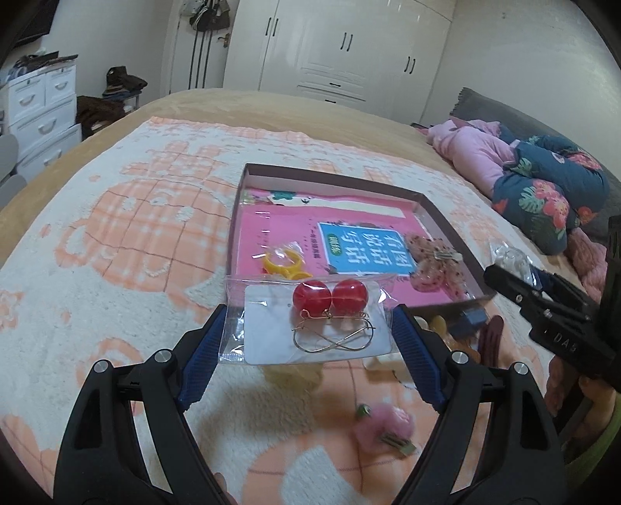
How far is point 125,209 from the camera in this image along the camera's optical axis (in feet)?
0.764

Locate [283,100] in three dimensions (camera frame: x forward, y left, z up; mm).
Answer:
(1139, 150, 812)

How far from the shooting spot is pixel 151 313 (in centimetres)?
15.7

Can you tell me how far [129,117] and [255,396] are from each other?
90.1cm

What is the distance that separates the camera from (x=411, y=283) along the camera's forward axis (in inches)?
10.25

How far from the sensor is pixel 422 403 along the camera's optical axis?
5.86 inches

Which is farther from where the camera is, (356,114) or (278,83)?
(278,83)

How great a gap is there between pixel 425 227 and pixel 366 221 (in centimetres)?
12.2

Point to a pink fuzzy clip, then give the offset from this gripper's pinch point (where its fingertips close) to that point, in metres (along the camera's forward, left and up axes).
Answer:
(386,427), offset (-0.020, -0.047, -0.076)

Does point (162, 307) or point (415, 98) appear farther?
point (415, 98)

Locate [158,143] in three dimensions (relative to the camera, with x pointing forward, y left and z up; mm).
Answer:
(389, 316, 215)

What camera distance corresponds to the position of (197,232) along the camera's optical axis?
0.778ft

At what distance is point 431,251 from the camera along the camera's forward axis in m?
0.275

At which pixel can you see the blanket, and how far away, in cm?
[117, 241], 19.7 cm

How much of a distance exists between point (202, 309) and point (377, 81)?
9.525ft

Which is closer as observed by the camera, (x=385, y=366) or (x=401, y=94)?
(x=385, y=366)

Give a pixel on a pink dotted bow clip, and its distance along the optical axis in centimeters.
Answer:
(439, 264), 26.6 centimeters

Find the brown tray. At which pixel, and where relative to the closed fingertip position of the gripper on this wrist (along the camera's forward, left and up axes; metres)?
(434, 216), offset (0.227, -0.207, 0.086)

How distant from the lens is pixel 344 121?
3.209 ft

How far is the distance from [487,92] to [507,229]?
2.039 m

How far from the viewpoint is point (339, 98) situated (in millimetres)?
2290
